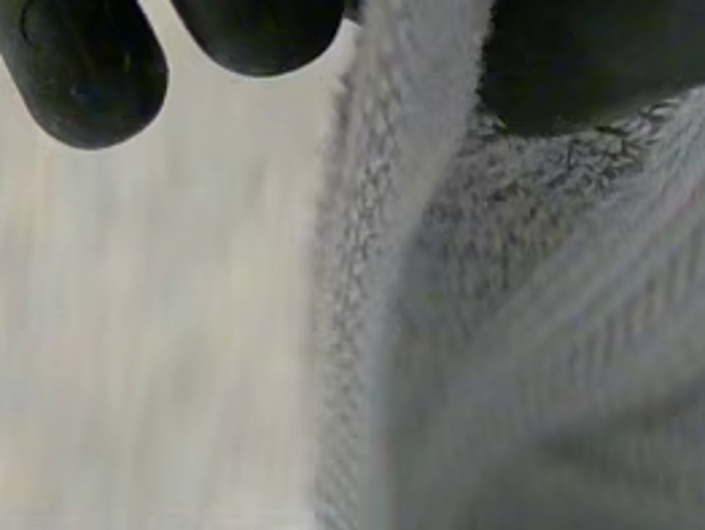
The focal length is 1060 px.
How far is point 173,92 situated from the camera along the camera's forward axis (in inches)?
20.19

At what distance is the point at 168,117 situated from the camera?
0.514 metres

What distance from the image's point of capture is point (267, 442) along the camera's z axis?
55.4cm

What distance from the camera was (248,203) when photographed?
0.532m

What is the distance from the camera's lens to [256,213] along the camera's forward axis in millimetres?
533

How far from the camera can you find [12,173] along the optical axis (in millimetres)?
499

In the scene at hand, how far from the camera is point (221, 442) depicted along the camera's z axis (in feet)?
1.795

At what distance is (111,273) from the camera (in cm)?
51.9

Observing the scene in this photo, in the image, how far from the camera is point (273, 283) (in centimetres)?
54.2
